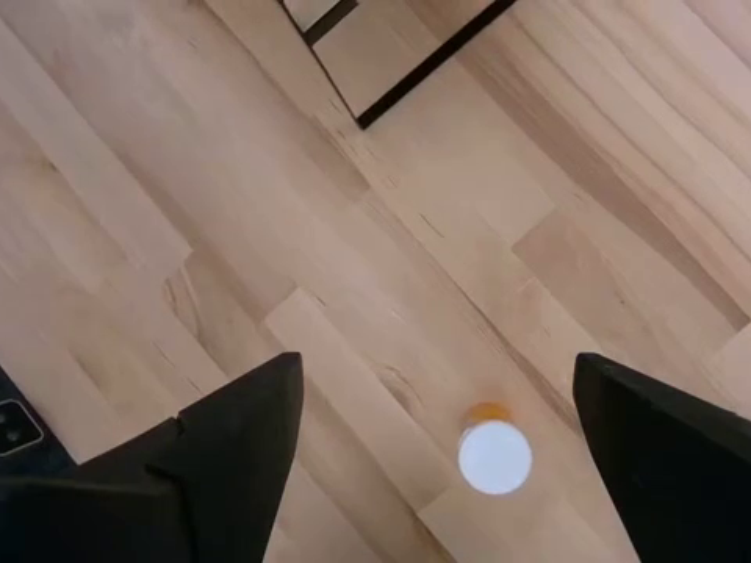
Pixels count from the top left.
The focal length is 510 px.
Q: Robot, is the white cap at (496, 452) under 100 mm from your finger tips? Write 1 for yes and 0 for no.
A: 0
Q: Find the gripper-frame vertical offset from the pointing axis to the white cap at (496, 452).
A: down: 150 mm
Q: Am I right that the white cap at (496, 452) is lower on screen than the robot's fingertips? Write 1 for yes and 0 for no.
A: 1
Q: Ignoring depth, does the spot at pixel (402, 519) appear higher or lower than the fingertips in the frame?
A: lower
